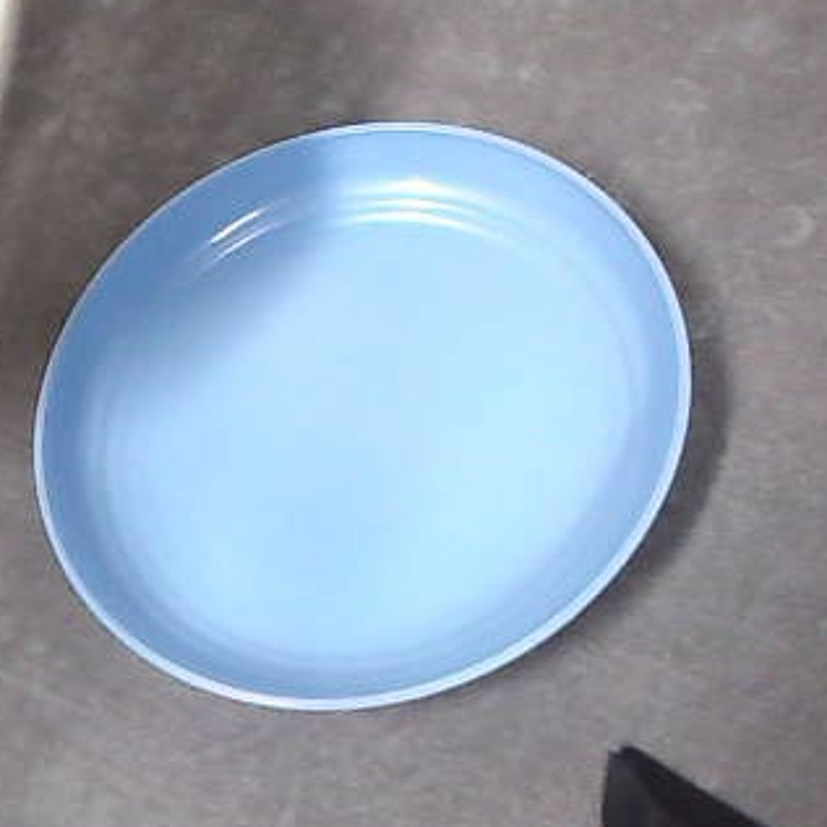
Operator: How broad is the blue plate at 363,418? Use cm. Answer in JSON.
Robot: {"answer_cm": 19.6}
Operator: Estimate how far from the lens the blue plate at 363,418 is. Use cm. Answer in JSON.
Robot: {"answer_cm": 37.1}
